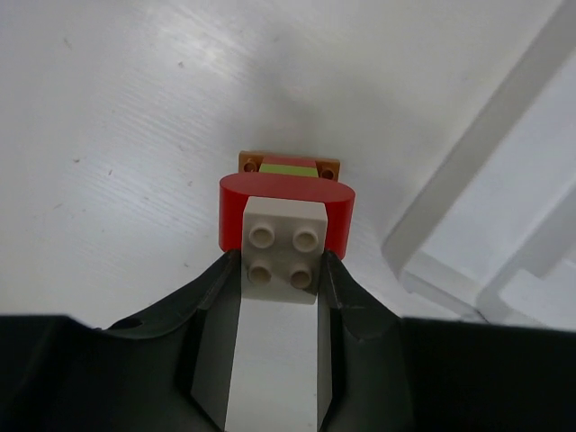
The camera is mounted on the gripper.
camera range to the point at [497, 301] ... 32 cm.
the point at [247, 219] camera distance ... 13 cm.
the point at [247, 219] → the point at [418, 15] length ... 19 cm.
the point at [418, 15] distance from lens ... 23 cm.
the point at [412, 226] observed depth ... 26 cm.
the point at [6, 254] ↔ the point at [497, 301] distance ... 41 cm.
